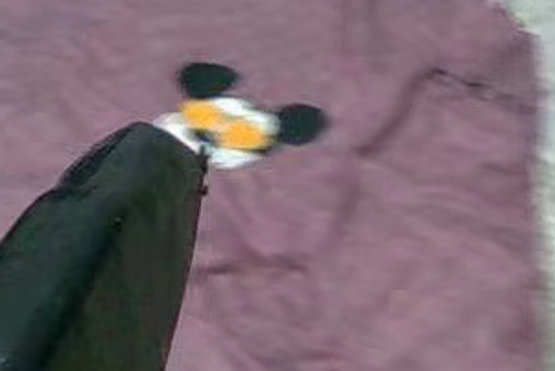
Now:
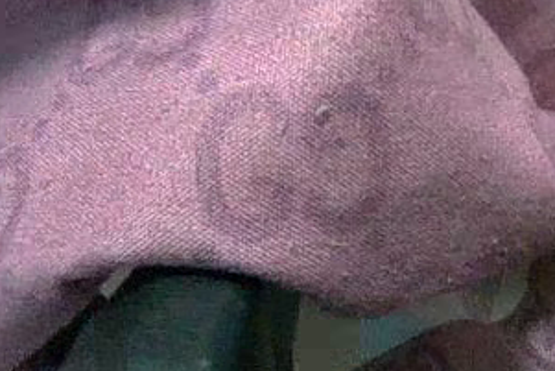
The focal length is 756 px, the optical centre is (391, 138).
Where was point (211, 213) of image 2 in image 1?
out of view
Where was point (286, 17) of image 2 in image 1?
out of view
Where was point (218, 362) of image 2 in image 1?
on the gripper
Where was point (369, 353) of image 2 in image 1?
out of view
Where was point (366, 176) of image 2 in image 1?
out of view
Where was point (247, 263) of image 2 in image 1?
out of view
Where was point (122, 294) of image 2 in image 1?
on the gripper
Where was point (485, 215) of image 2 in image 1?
out of view
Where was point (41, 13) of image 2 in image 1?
out of view
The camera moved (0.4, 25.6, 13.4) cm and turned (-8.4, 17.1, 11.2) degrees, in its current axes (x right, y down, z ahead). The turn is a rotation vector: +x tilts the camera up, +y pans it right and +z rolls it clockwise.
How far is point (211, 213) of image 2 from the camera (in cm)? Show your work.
In image 1: out of view, so can't triangulate
Depth ≈ 6.2 cm
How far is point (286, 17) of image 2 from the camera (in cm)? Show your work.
In image 1: out of view, so can't triangulate
Depth ≈ 7.0 cm
